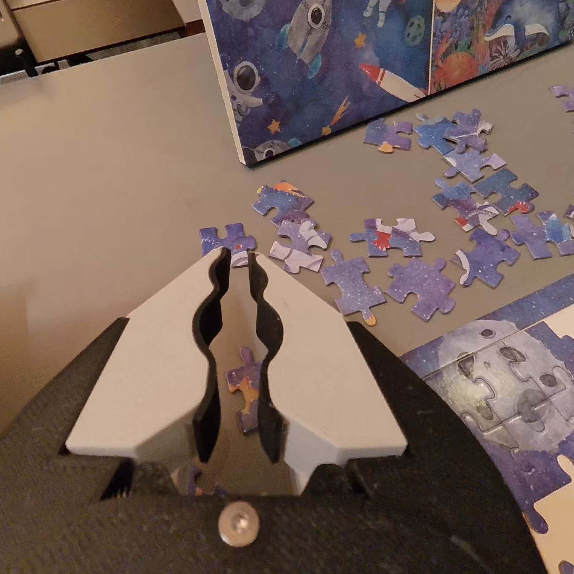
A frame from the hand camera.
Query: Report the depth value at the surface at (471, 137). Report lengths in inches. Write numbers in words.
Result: Ten inches
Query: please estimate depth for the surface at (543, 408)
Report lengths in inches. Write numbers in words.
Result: Seven inches
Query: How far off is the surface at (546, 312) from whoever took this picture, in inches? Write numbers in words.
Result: Eight inches
